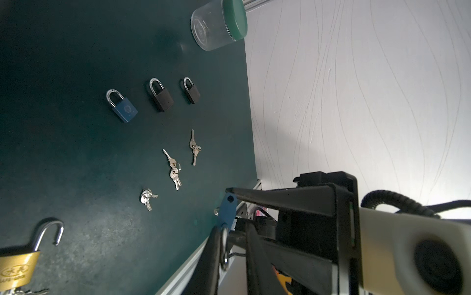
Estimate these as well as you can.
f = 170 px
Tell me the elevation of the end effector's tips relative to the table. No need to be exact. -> 20 cm.
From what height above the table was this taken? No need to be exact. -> 24 cm.
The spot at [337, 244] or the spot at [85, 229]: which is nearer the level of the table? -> The spot at [85, 229].
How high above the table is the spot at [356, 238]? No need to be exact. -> 27 cm.
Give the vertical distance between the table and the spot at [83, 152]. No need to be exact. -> 0 cm.
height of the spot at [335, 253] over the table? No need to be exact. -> 25 cm.
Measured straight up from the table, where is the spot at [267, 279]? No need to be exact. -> 23 cm.
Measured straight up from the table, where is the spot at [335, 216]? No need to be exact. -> 25 cm.
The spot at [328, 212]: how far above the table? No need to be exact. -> 25 cm.
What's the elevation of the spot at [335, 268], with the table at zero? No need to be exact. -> 25 cm.
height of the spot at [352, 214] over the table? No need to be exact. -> 27 cm.
